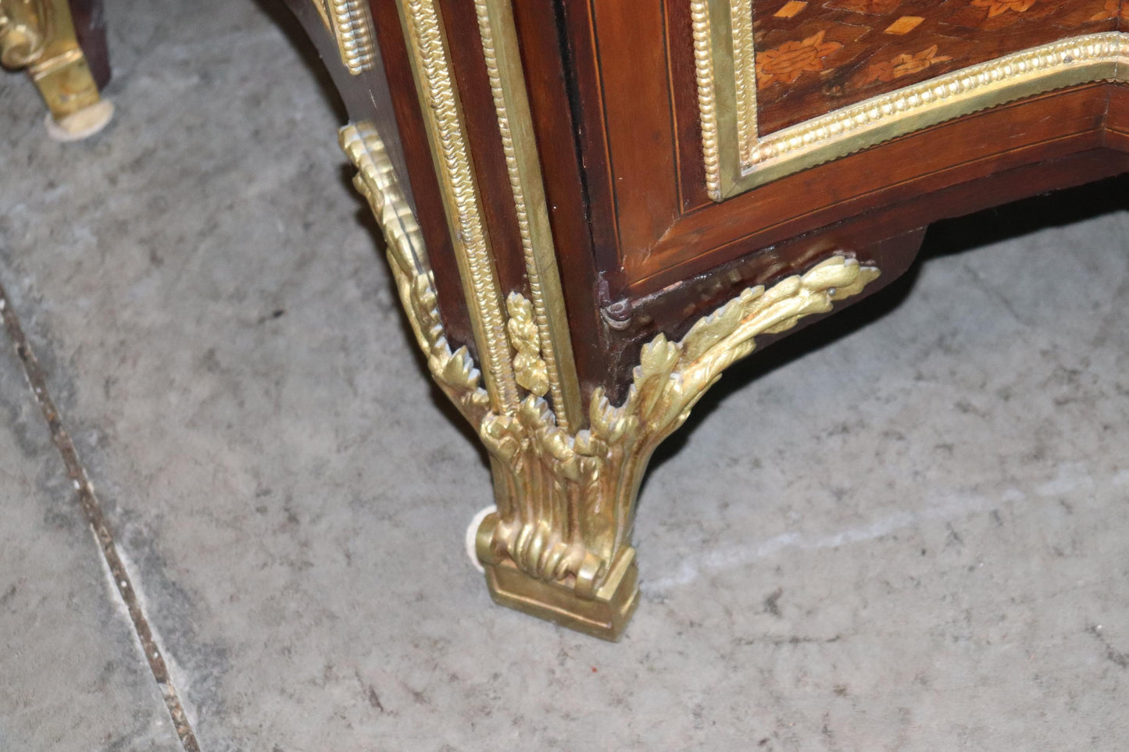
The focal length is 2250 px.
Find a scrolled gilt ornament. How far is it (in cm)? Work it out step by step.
Pixel: (622, 438)
Edges: (490, 557), (852, 258)
Span in pixels = sqrt((852 - 490)^2 + (557 - 258)^2) = 470 px
Real span: about 22.0 cm
Depth = focal length * real span / span in pixels = 2250 * 22.0 / 470 = 105.3 cm
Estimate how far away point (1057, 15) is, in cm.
97.7
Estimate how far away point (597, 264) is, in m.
0.980
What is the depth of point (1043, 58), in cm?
98.6
